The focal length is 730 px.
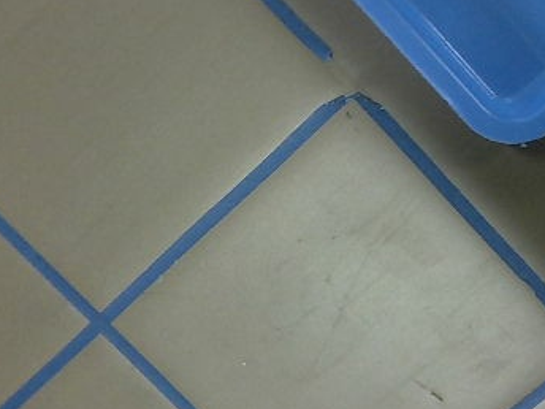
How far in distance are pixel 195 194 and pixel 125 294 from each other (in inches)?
3.39

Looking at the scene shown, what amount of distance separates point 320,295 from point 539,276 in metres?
0.140

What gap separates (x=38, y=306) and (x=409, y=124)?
280 millimetres

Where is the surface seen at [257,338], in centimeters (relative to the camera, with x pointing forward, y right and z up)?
(49.6, -0.9, -8.9)

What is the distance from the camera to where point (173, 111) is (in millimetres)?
470

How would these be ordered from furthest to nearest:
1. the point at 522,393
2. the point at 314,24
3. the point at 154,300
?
the point at 154,300 → the point at 522,393 → the point at 314,24

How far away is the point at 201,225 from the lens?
1.592ft

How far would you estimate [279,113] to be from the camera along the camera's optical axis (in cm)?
45.7

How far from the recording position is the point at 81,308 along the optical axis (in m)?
0.516

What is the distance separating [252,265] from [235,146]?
0.259 feet

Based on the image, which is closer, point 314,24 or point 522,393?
point 314,24

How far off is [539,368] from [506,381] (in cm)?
2.3

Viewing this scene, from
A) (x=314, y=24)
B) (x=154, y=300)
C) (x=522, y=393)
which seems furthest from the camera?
(x=154, y=300)

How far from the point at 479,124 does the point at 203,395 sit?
0.877 feet

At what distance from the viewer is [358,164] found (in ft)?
1.493

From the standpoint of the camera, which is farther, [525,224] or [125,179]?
[125,179]

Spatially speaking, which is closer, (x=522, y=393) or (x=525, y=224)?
(x=525, y=224)

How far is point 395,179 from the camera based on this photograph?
453 millimetres

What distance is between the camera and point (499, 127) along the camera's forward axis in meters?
0.375

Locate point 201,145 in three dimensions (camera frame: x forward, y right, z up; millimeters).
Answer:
(471, -44, 38)

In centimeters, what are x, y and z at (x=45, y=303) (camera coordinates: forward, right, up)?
(52.0, -15.2, -6.6)

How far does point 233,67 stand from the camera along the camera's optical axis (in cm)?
45.5

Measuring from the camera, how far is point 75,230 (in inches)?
19.79
